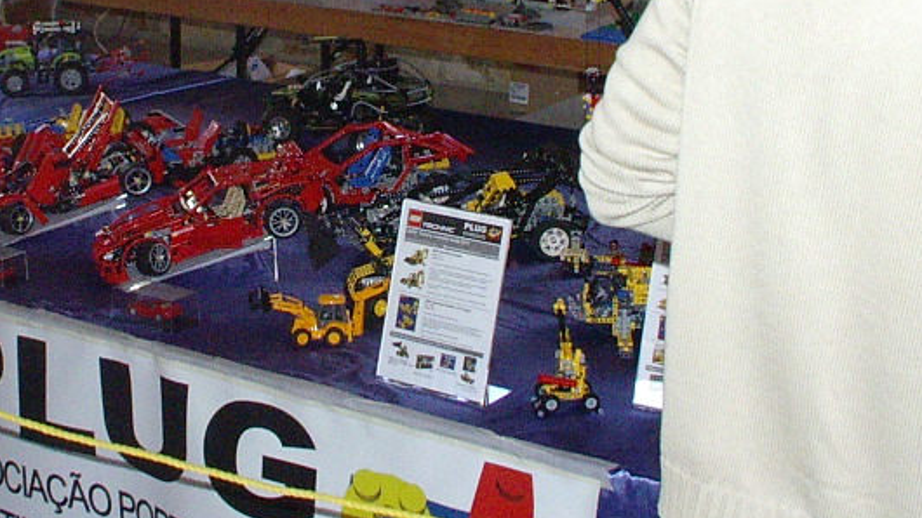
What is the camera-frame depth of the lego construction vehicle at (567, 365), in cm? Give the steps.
Edges: (557, 298), (595, 413)
True size across the view ≈ 18.5 cm
Apparent size = sqrt((595 - 557)^2 + (413 - 298)^2) = 121 px
Focal length ≈ 1950 px
Distance = focal length * true size / apparent size = 1950 * 18.5 / 121 = 298.1 cm
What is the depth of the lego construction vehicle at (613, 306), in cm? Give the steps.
Edges: (616, 242), (616, 348)
True size across the view ≈ 18.1 cm
Apparent size = 348 - 242 = 106 px
Distance = focal length * true size / apparent size = 1950 * 18.1 / 106 = 333.0 cm
